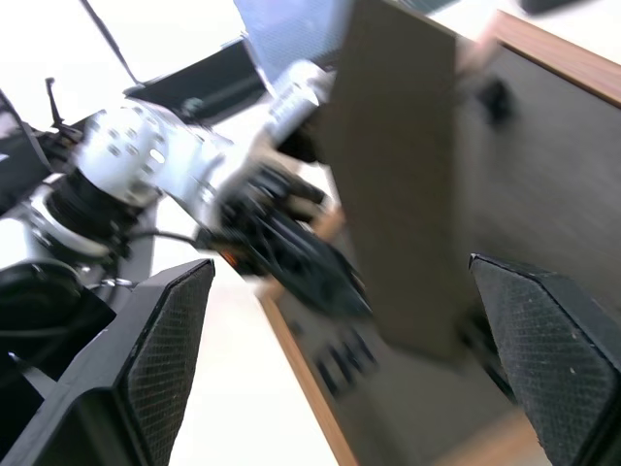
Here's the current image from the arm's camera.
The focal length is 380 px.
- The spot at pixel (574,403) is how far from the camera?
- About 6.4 cm.
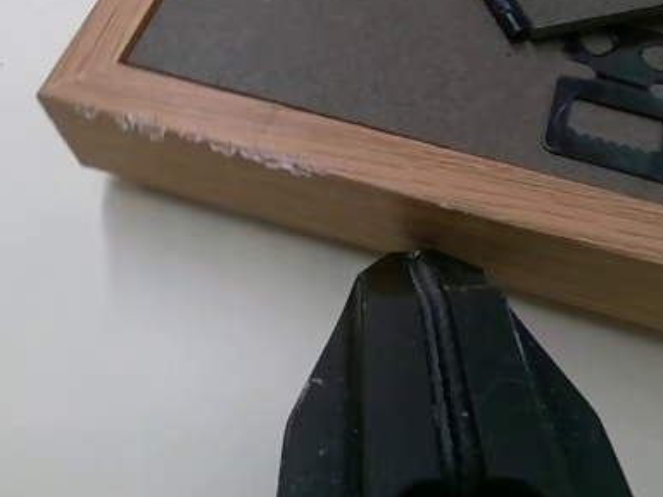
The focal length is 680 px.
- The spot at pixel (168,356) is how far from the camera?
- About 10.7 cm.
